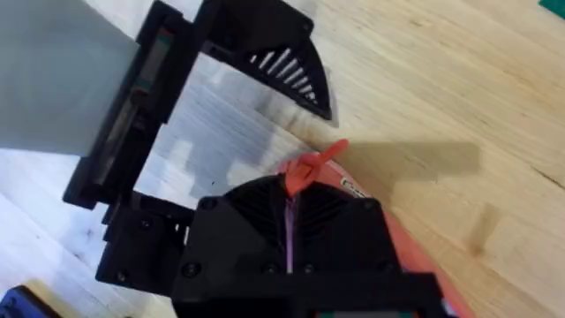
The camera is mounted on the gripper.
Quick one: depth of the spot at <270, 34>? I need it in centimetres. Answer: 18 cm
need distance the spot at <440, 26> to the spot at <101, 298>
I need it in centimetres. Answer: 42 cm
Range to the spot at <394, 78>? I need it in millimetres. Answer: 292 mm
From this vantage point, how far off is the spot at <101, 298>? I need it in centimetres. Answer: 32 cm
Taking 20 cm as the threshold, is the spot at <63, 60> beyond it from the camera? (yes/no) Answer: No
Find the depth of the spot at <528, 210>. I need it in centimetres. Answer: 27 cm
